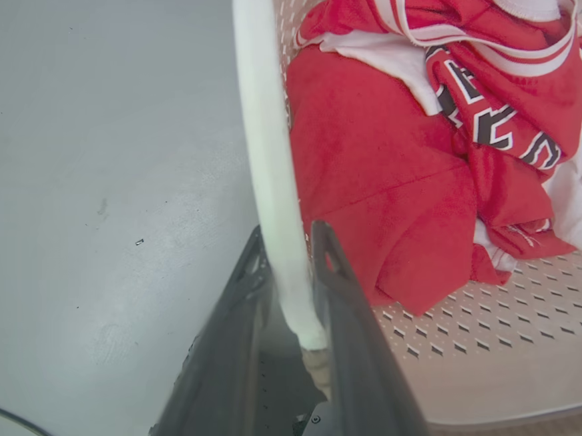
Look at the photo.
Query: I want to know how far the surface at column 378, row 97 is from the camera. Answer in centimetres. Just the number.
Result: 23.9
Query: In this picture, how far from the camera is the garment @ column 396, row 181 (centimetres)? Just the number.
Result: 23.1
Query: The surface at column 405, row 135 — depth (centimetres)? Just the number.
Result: 23.6
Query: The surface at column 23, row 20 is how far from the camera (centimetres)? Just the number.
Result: 36.5
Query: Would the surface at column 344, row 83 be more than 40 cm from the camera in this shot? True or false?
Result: false
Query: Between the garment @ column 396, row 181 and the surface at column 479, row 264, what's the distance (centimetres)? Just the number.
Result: 8.6
